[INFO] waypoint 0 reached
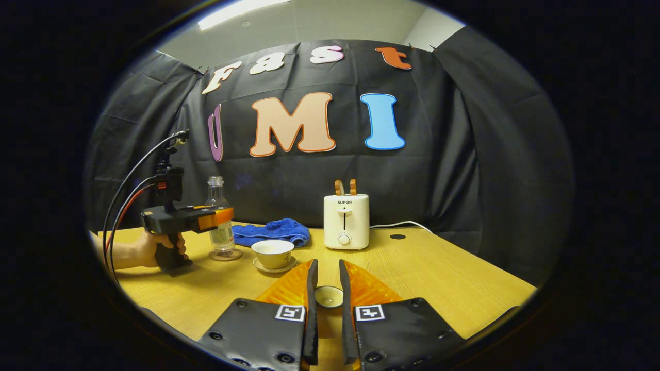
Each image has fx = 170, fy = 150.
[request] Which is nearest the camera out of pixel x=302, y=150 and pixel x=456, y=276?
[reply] pixel x=456, y=276
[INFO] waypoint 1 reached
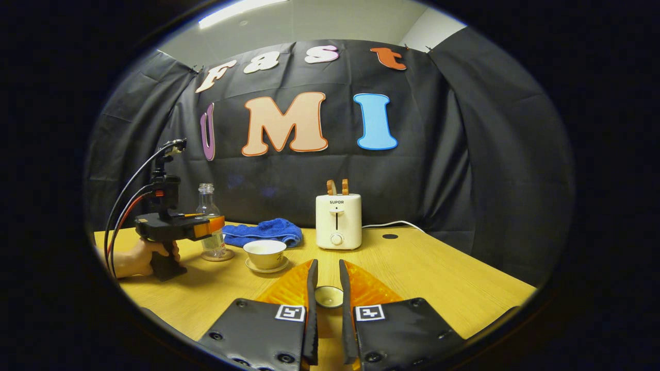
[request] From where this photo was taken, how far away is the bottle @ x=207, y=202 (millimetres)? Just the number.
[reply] 310
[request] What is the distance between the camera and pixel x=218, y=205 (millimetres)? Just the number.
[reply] 708
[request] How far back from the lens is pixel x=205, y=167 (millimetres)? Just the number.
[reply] 675
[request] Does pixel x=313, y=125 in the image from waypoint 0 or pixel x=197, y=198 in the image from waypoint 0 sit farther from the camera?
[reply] pixel x=197, y=198 in the image from waypoint 0
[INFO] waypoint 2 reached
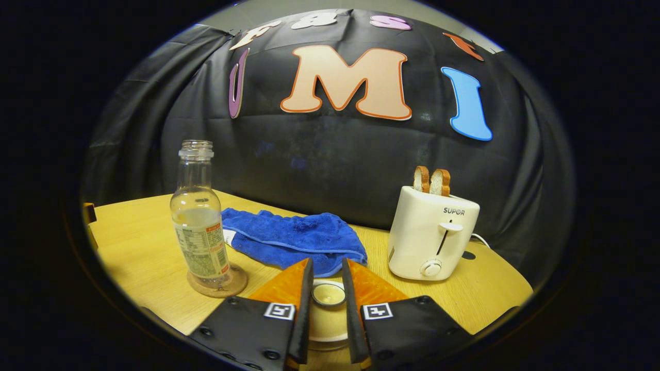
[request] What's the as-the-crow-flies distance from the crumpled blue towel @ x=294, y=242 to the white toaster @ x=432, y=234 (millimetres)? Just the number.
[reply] 234
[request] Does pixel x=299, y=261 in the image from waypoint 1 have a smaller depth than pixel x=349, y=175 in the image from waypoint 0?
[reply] Yes
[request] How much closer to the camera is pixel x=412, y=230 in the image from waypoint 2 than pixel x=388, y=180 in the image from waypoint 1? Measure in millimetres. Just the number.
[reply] 400
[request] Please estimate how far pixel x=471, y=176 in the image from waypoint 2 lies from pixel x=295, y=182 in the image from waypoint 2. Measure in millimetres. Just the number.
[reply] 543
